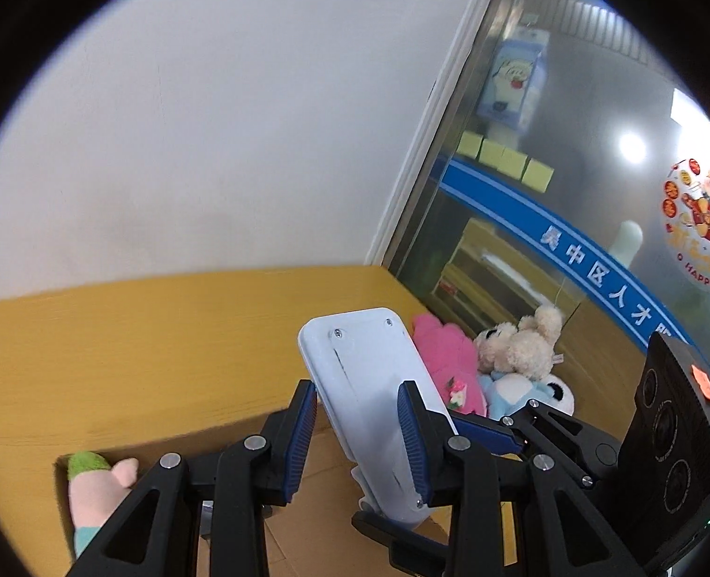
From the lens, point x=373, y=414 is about 122 millimetres away.
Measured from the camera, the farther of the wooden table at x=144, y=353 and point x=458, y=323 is point x=458, y=323.
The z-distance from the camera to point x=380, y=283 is 905 millimetres.
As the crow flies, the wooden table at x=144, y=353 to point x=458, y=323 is 843 millimetres.
